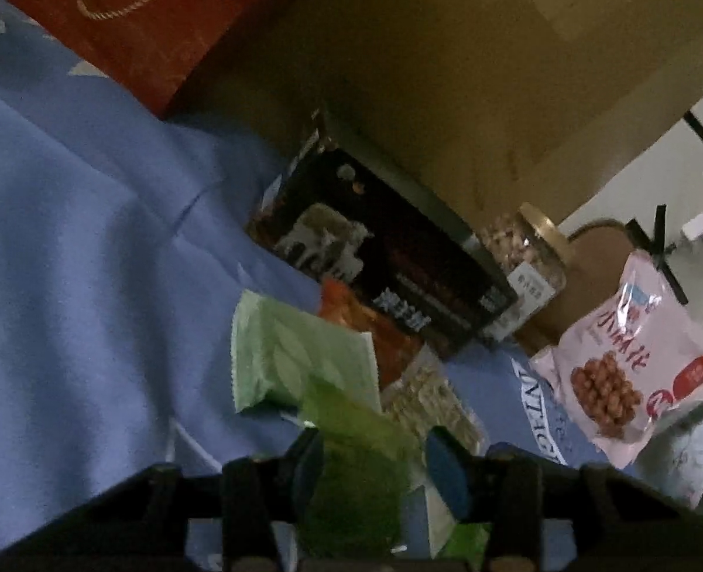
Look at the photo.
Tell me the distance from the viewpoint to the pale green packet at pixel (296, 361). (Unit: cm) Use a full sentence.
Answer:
From the lens, the pale green packet at pixel (296, 361) is about 19.4cm away.
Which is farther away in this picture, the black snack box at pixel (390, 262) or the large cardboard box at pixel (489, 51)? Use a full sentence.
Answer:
Measured from the camera, the farther of the black snack box at pixel (390, 262) and the large cardboard box at pixel (489, 51) is the large cardboard box.
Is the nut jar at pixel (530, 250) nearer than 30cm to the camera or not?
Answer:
No
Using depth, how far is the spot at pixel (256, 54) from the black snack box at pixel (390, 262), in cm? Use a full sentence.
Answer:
Taking depth into account, the spot at pixel (256, 54) and the black snack box at pixel (390, 262) are 27.0cm apart.
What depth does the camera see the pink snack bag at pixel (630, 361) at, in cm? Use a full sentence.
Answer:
Along the camera's viewing axis, the pink snack bag at pixel (630, 361) is 47.4cm out.
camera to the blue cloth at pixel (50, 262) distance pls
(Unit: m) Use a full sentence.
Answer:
Measured from the camera, the blue cloth at pixel (50, 262) is 0.149m away.
